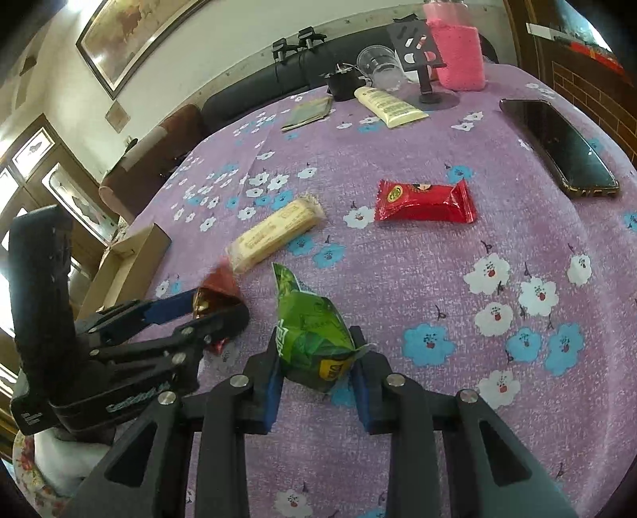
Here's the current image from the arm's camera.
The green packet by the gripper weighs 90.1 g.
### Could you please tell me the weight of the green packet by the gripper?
The green packet weighs 90.1 g.

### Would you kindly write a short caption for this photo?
Black robotic grippers reach over a floral-covered table scattered with small packets.

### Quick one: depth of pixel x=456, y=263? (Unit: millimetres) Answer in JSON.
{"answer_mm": 123}

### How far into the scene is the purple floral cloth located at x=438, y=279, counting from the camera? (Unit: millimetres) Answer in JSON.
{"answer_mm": 124}

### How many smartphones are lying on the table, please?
Just one

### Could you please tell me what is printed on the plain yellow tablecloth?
It's purple, with printed flowers.

